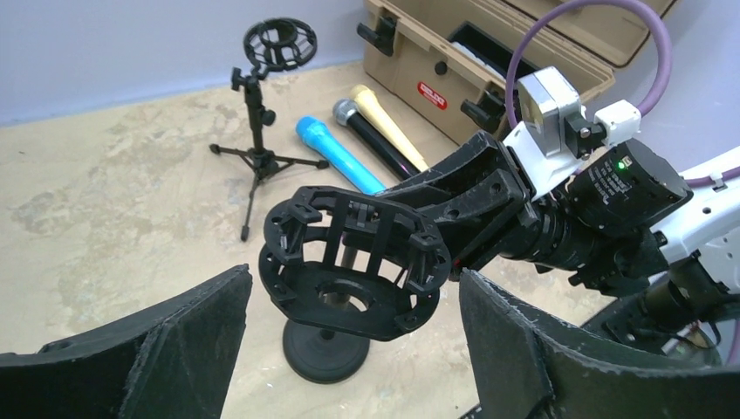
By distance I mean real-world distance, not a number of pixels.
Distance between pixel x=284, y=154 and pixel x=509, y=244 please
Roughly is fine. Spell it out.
Forty-eight centimetres
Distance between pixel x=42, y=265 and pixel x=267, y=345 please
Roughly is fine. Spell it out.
Thirty-one centimetres
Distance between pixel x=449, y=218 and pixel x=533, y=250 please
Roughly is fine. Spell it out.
Eight centimetres
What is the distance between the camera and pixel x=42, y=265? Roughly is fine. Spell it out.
Forty-seven centimetres
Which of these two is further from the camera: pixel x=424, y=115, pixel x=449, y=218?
Pixel x=424, y=115
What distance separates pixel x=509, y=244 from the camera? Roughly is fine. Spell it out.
Twenty-six centimetres
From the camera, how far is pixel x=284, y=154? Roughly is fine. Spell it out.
Sixty-six centimetres
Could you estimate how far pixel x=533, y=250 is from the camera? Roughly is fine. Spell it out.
Twenty-eight centimetres
